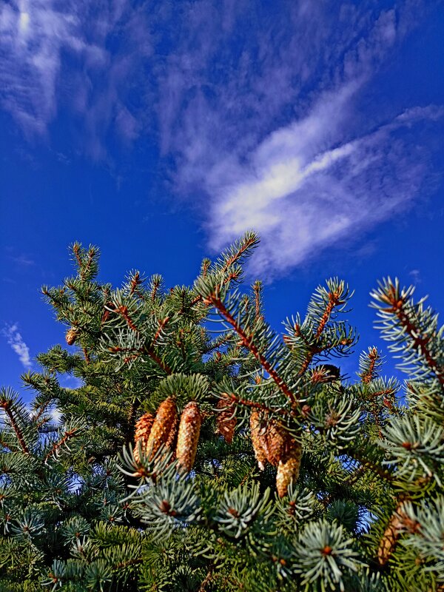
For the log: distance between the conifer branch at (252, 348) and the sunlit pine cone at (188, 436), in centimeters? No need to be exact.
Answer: about 12 cm
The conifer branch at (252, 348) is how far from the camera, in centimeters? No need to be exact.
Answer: about 47 cm
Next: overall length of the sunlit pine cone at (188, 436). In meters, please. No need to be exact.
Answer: about 0.08 m
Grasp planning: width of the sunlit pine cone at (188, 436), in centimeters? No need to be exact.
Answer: about 2 cm
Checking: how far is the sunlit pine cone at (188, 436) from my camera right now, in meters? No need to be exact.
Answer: about 0.47 m
